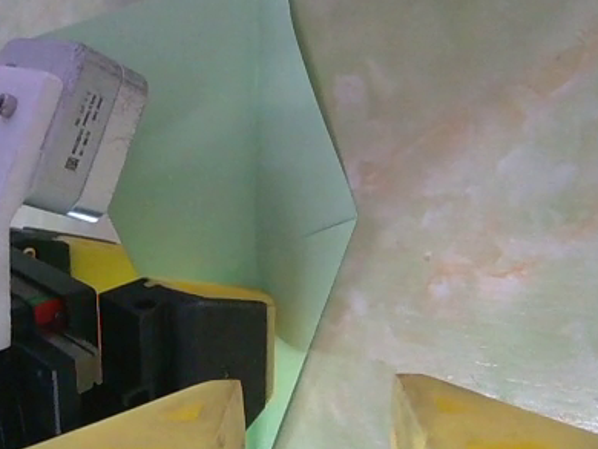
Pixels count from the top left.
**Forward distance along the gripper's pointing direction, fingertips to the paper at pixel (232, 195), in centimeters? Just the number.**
14.0

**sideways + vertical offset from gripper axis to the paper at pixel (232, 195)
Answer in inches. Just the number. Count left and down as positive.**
(1.2, 1.4)

